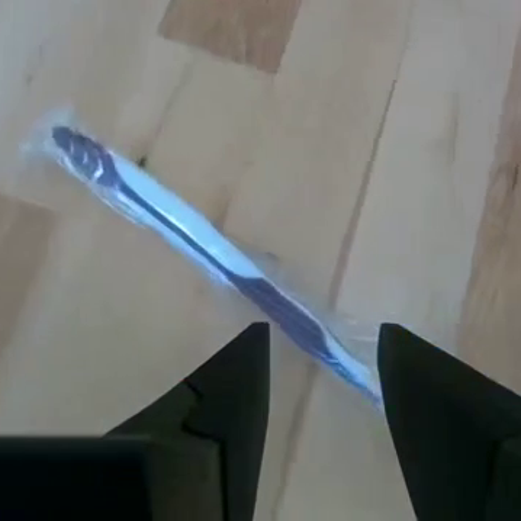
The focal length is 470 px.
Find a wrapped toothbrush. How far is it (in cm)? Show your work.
Position in the image: (203, 260)
Edges: (51, 131), (371, 372)
Size in pixels = sqrt((371 - 51)^2 + (372 - 131)^2) = 401 px
Real size: about 13.5 cm
Distance = focal length * real size / size in pixels = 470 * 13.5 / 401 = 15.8 cm
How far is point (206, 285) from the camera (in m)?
0.155
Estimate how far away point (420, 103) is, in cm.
17.8
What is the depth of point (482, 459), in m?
0.061
